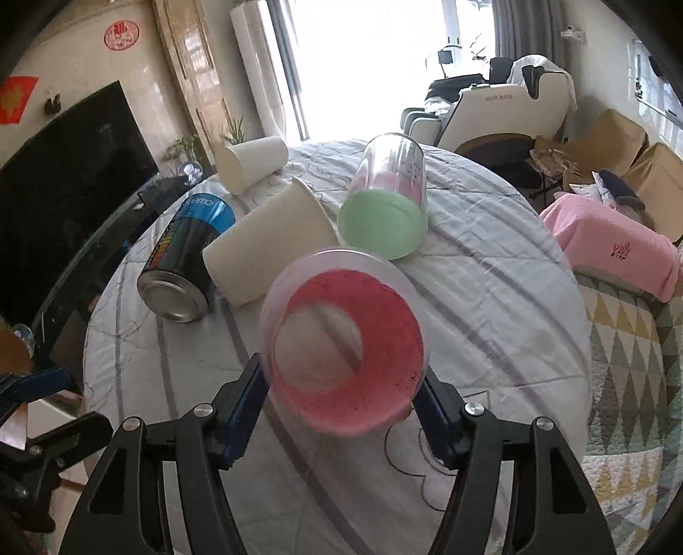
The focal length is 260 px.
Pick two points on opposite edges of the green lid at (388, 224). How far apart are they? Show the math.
Physical span ≈ 6.3 cm
Endpoints: (341, 207), (424, 237)
Span in pixels = √((424 - 341)² + (237 - 207)²) = 88 px
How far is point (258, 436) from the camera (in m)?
0.13
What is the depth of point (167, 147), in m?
1.50
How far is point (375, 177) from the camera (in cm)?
17.6
